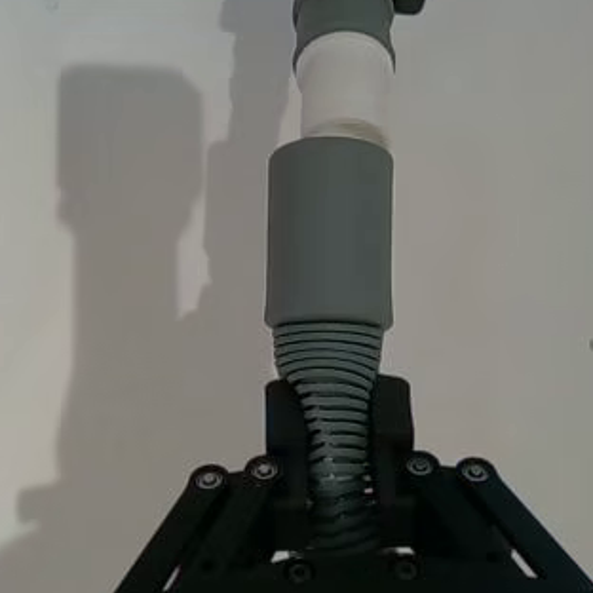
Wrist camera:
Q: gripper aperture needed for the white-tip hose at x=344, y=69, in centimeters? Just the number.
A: 2.2
